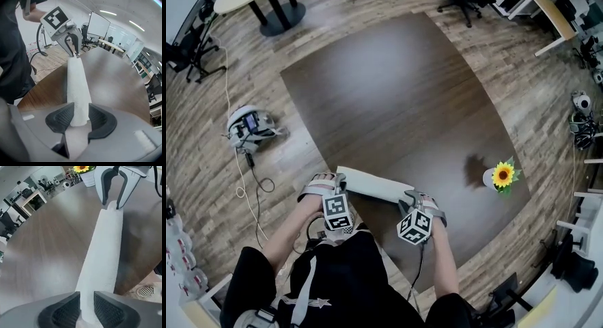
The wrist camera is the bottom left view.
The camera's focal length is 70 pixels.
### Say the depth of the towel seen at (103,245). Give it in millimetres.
146 mm

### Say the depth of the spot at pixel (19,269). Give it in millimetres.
281 mm

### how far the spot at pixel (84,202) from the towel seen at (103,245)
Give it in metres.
0.287 m

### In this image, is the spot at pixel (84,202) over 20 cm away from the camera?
yes

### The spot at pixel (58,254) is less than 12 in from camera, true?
yes

